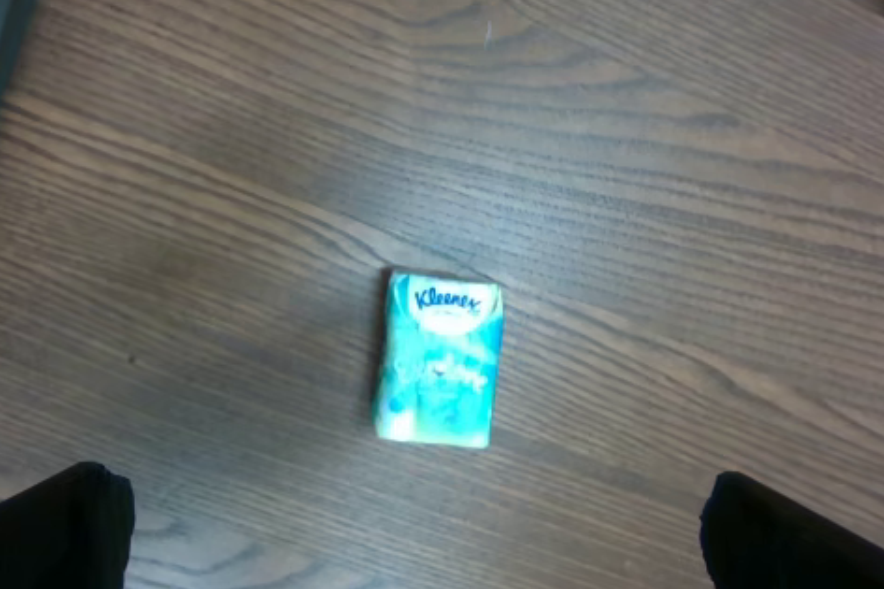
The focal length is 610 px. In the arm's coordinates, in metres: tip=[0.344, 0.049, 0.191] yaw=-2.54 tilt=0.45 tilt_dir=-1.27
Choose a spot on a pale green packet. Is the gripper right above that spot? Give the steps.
Pale green packet: pixel (443, 313)
Going straight down, the gripper lands at: (351, 343)
Gap right in the picture ~ 0.039 m
Gap up in the picture ~ 0.016 m
Picture right, in the arm's axes = (cos(yaw), sin(yaw)) = (cos(-2.54), sin(-2.54)) = (-0.824, -0.566)
Picture up, in the arm's axes = (-sin(yaw), cos(yaw)) = (0.566, -0.824)
Move = gap right * picture right + gap up * picture up = 0.039 * (-0.824, -0.566) + 0.016 * (0.566, -0.824) = (-0.023, -0.035) m
New position = tip + move = (0.344, 0.049) + (-0.023, -0.035) = (0.321, 0.014) m
Length of the move = sqrt((-0.023)**2 + (-0.035)**2) = 0.042 m
Lined up (within 0.02 m)? 0.042 >= 0.02, so no
